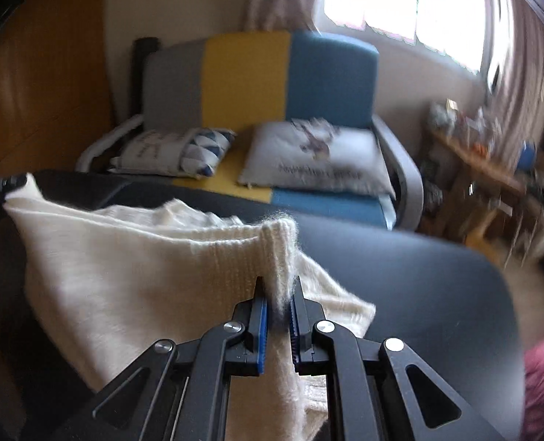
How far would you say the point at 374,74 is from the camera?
722mm

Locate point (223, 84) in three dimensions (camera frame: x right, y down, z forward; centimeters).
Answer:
(-20.9, -58.6, 83.2)

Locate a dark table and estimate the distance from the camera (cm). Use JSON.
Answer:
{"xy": [406, 273], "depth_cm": 29.4}

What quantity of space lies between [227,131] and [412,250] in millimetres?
834

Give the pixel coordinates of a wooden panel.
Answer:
(40, 91)

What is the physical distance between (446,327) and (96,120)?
6.188 ft

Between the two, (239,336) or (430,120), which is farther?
(430,120)

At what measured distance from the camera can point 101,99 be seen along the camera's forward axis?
3.467 ft

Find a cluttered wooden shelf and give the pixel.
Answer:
[491, 164]

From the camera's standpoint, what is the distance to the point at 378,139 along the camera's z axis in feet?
2.525

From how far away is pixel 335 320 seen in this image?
22.3 centimetres

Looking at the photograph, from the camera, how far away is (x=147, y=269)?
0.150 m

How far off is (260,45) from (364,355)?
1.021 m

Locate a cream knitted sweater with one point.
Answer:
[125, 273]

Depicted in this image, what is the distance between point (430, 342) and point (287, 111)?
2.953 ft

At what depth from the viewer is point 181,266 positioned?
0.144 metres

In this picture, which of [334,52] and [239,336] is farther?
[334,52]

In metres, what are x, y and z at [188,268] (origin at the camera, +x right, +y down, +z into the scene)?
(-0.056, 0.032, 0.143)

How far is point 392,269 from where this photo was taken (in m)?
0.300

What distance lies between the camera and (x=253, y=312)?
0.082 metres

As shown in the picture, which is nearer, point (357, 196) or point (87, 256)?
point (87, 256)
